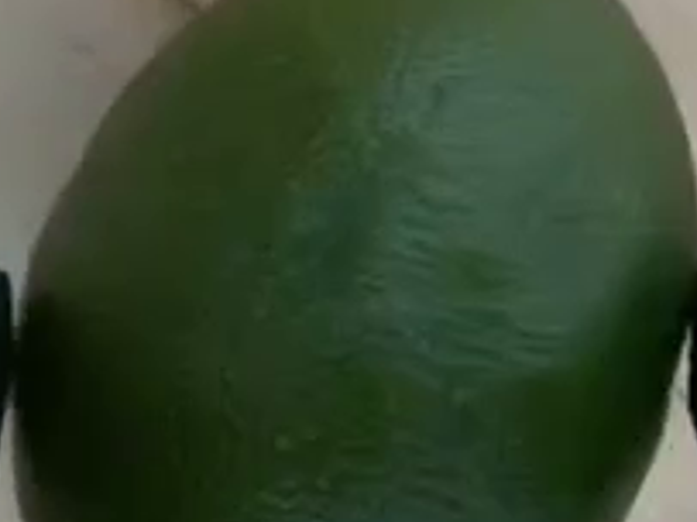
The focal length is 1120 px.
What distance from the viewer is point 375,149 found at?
0.318ft

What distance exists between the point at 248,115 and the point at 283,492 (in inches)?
1.29

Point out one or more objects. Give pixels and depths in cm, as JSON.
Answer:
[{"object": "avocado", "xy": [365, 321], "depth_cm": 9.8}]

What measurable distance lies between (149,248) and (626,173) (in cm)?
4.4

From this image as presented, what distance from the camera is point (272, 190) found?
0.318 ft

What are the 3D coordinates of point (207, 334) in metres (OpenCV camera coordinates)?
(-0.012, 0.006, 0.097)

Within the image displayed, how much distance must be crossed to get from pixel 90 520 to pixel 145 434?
1.0 cm

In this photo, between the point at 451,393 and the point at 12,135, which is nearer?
the point at 451,393

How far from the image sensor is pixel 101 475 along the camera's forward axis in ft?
0.331

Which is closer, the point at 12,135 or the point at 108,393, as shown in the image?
the point at 108,393

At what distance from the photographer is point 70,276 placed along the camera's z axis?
10.5 cm

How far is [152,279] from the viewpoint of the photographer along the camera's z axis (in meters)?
0.099

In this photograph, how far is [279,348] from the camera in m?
0.097

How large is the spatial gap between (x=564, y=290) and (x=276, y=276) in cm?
2.6

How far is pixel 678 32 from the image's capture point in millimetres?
149

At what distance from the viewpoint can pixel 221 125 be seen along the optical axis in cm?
10.0

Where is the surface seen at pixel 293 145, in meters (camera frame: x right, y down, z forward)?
(-0.005, -0.010, 0.097)
